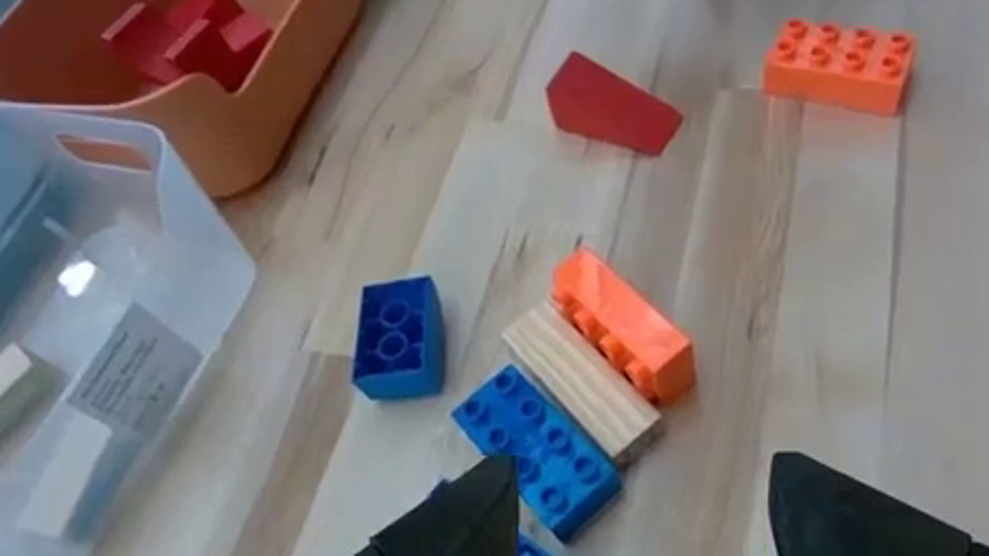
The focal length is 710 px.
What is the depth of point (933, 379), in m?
0.271
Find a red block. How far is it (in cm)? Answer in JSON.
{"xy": [607, 110], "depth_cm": 35.2}
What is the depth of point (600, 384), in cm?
27.9
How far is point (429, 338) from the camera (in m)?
0.303
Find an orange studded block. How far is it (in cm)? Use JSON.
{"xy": [602, 305], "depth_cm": 27.8}
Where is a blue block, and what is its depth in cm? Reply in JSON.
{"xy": [515, 425], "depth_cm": 27.5}
